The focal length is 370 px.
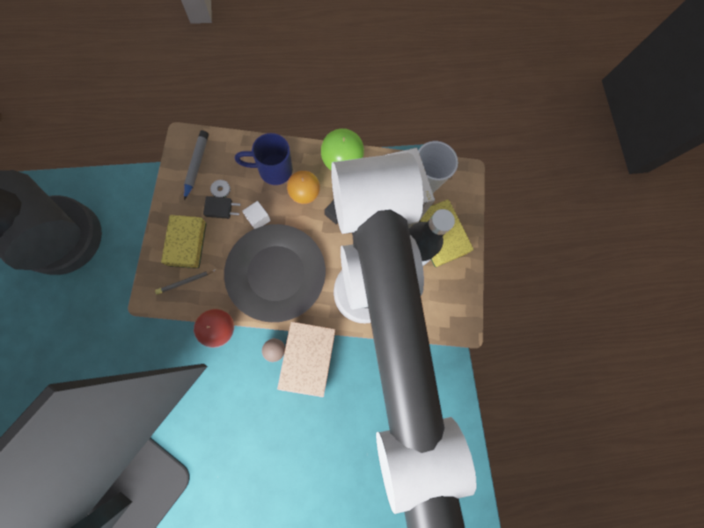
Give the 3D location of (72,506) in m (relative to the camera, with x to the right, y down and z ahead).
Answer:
(-0.321, 0.279, 0.430)

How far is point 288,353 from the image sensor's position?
0.626 m

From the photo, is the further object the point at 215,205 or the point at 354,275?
the point at 215,205

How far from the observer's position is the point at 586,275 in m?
1.577

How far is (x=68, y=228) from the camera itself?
59.3 cm

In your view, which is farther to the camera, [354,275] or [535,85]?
[535,85]

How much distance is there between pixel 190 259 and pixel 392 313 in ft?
1.347

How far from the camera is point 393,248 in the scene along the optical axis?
426mm

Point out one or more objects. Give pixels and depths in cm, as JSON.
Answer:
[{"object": "plate", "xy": [275, 273], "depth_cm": 69.0}, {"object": "mug", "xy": [269, 155], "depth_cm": 73.9}, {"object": "ball", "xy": [273, 349], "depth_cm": 62.9}, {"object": "pencil", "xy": [183, 282], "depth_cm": 67.0}]

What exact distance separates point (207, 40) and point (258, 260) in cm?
148.3

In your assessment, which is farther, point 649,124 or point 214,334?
point 649,124

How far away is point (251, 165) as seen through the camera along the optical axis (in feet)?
2.340

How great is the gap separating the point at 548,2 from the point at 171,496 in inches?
97.53

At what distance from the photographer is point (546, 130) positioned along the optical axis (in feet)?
5.630

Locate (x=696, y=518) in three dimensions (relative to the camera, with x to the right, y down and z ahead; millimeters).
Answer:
(1289, 953, 1398)

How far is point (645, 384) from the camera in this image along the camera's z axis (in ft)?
4.903

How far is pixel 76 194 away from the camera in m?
0.700

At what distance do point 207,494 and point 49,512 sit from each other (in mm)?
273
